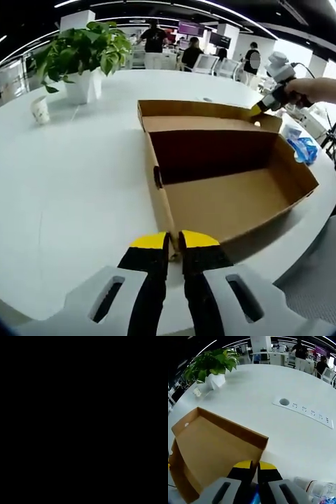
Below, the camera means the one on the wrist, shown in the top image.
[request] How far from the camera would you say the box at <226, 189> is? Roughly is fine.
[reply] Roughly 24 centimeters
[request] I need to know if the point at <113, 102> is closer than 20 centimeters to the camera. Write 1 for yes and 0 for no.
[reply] 0
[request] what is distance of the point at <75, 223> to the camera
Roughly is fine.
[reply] Roughly 18 centimeters
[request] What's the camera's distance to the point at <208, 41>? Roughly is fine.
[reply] Roughly 258 centimeters
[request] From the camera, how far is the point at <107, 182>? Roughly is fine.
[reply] Roughly 24 centimeters
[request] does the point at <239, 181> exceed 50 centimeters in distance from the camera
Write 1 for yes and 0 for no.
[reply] 0
